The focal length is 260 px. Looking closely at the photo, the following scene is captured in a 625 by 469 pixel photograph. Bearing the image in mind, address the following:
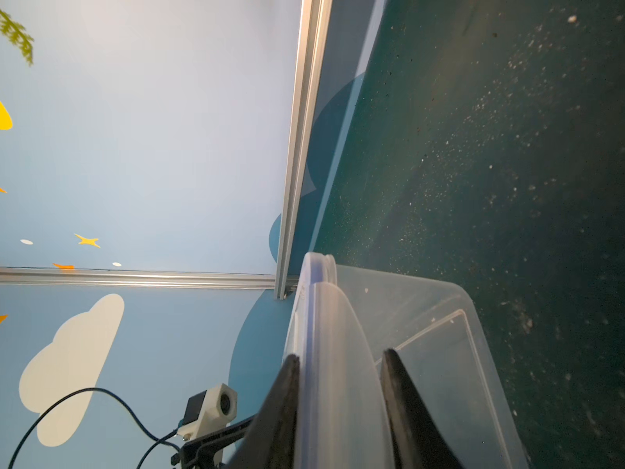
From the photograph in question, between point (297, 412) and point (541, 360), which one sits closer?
point (297, 412)

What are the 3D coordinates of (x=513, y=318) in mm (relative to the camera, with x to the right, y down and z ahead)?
(86, 33, 106)

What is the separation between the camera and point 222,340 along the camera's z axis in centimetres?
75.7

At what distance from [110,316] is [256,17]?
785 millimetres

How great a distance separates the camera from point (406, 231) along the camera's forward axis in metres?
0.204

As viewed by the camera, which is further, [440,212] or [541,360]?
[440,212]

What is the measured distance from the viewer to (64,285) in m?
0.790

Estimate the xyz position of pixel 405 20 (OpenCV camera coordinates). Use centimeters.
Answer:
(8.6, -18.4, 22.6)

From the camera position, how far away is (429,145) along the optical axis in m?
0.178

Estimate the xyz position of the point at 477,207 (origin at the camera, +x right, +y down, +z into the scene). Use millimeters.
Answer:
(87, -13, 130)

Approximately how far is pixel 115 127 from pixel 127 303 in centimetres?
49.7

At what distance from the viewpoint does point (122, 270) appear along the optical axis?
807 mm

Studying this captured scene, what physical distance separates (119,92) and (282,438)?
1.714 feet

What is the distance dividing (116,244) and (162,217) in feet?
0.571

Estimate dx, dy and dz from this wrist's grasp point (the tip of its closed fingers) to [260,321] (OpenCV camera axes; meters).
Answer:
(-0.154, 0.186, 0.695)

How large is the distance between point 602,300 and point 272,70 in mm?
420

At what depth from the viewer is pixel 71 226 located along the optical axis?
66.1 centimetres

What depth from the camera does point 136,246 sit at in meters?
0.725

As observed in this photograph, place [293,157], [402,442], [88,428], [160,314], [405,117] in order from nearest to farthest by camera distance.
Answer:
[402,442], [405,117], [293,157], [88,428], [160,314]

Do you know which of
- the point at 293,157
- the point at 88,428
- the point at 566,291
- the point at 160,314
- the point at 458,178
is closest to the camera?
the point at 566,291

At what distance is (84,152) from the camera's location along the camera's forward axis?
508 mm

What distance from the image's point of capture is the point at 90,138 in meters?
0.485

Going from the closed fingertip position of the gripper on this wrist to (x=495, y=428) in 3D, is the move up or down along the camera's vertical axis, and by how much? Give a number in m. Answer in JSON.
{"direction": "down", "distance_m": 0.032}

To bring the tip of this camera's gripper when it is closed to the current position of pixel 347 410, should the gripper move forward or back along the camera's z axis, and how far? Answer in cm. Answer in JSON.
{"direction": "back", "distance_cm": 2.4}

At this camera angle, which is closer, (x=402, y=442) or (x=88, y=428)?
(x=402, y=442)

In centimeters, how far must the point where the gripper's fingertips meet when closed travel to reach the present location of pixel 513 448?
8.0

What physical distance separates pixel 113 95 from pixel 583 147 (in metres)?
0.557
